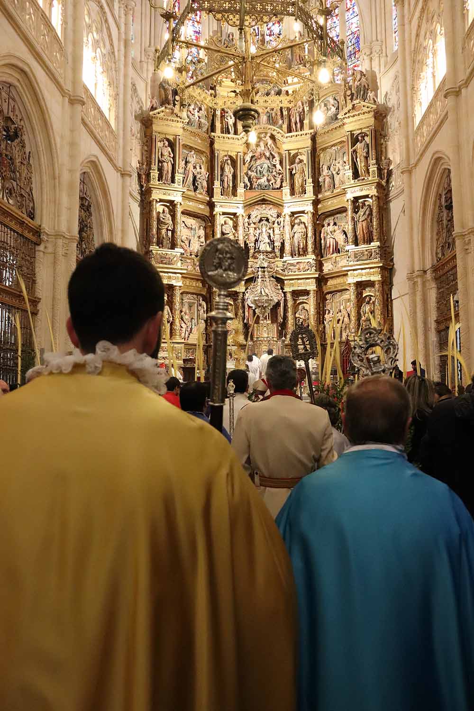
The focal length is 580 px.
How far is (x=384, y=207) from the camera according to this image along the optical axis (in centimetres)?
2100

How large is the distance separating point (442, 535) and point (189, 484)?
0.95 metres

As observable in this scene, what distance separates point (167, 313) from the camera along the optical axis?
20531 millimetres

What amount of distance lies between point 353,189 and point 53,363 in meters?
21.2

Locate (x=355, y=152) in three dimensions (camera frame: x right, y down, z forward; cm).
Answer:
(442, -754, 2142)

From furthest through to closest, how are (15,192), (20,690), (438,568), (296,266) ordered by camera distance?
1. (296,266)
2. (15,192)
3. (438,568)
4. (20,690)

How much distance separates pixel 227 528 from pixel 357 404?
864 millimetres

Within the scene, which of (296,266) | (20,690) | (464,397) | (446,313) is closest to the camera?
(20,690)

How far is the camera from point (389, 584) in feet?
5.89

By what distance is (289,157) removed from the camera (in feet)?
76.5

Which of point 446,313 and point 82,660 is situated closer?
point 82,660

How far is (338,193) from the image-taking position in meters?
22.1

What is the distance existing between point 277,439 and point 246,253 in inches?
66.6

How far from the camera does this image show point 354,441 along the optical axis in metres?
2.05

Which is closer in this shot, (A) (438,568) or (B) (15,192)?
(A) (438,568)

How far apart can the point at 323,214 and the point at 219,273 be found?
2132cm

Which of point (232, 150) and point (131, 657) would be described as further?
point (232, 150)

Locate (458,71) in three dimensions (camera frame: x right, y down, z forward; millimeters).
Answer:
(5302, -6788, 13781)

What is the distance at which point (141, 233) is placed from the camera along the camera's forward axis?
21.4 m

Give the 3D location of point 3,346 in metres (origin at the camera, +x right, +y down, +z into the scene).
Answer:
(-4.48, -0.17, 11.05)

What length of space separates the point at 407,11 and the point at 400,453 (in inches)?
824

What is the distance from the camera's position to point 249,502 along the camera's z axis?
55.4 inches

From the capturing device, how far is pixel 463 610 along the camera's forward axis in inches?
71.9
